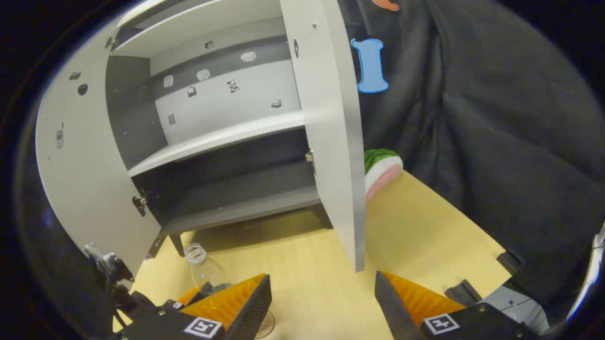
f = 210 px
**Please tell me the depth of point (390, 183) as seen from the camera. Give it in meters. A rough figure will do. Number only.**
0.66

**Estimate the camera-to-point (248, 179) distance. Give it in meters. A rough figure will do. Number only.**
0.67

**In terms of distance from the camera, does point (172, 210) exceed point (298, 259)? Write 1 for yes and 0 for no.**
1

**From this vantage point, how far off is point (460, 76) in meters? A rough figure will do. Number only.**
0.59

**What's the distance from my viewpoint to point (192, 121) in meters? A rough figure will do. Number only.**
0.63

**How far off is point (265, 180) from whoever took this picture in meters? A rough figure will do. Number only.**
0.64

